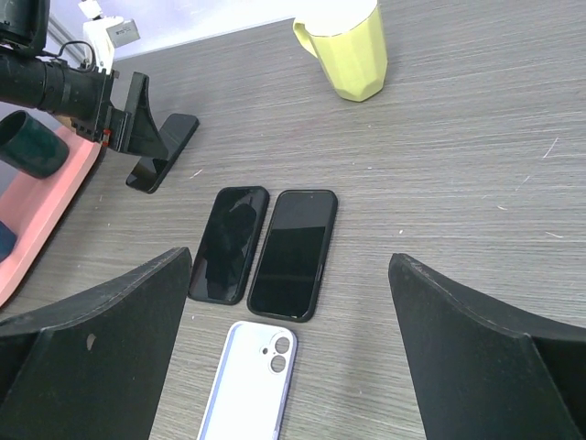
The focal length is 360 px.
Before I go further, how long is the bare black phone located at (289, 270), in cm? Format: JSON
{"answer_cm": 14.8}
Find the distance between the phone case located at (244, 408) and the camera. Measure in cm. Format: JSON
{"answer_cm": 33.8}
Estimate the true distance between the bare black phone located at (289, 270) and the phone case located at (244, 408). Measure in cm. Format: JSON
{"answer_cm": 13.8}
